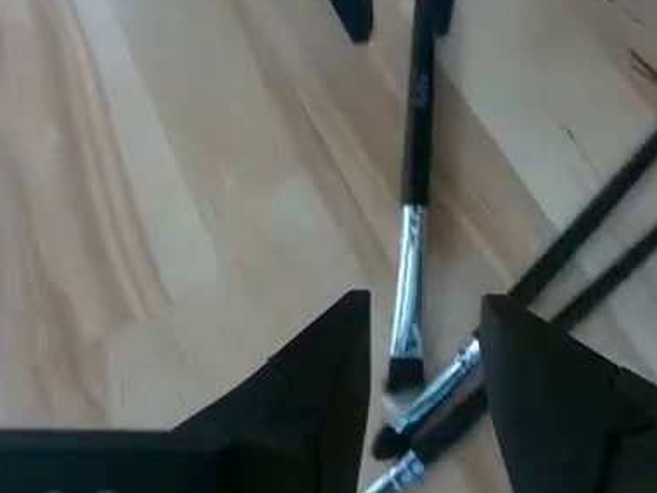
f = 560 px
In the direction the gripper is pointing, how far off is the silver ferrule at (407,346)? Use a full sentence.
The approach depth from the fingertips to the silver ferrule at (407,346) is about 30 millimeters.
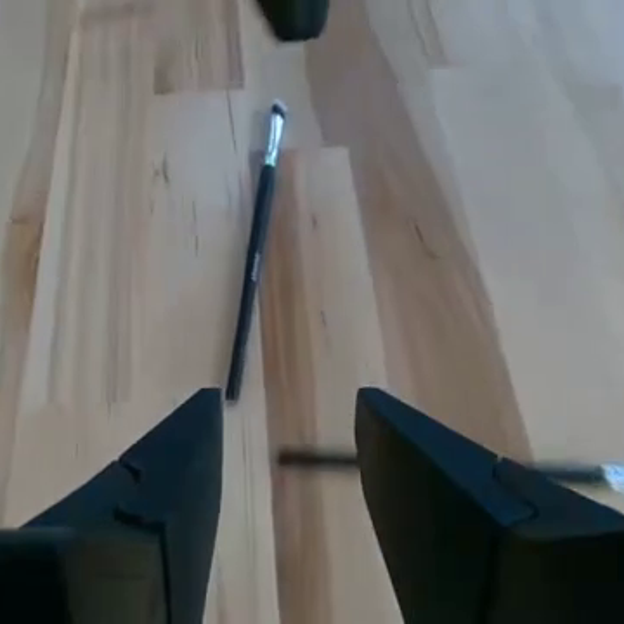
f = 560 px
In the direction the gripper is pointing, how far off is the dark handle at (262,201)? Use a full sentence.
The approach depth from the fingertips to the dark handle at (262,201) is about 142 millimeters.
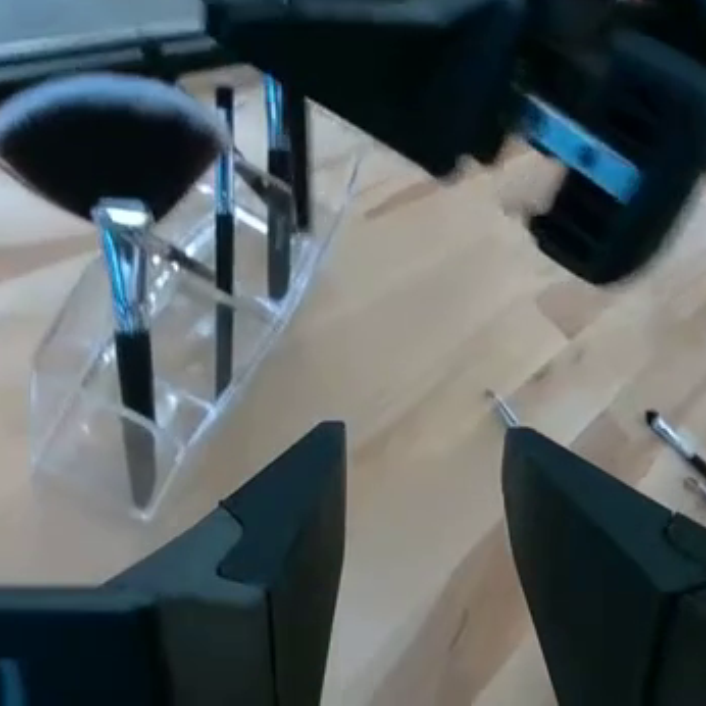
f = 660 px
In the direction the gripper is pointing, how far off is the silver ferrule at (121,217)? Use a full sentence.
The approach depth from the fingertips to the silver ferrule at (121,217) is about 117 millimeters.
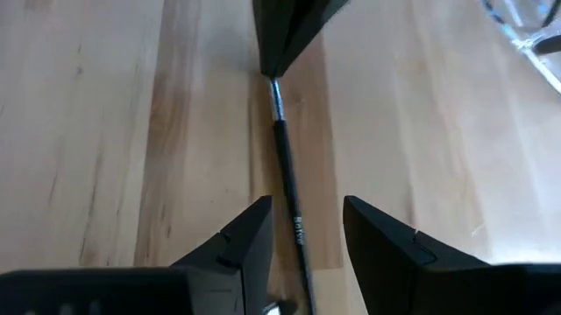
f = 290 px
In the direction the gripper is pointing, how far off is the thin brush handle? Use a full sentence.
The approach depth from the fingertips to the thin brush handle is about 40 millimeters.
